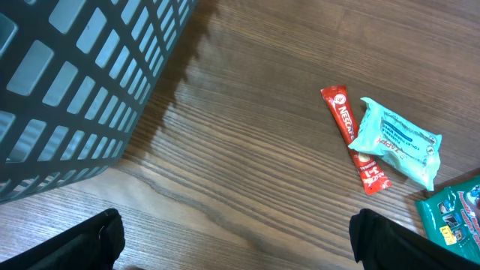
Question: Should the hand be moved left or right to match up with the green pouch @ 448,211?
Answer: right

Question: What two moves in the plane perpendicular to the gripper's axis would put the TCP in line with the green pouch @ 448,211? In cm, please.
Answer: right 27.0, down 15.3

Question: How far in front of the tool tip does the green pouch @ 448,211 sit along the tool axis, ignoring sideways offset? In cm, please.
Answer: 16.8

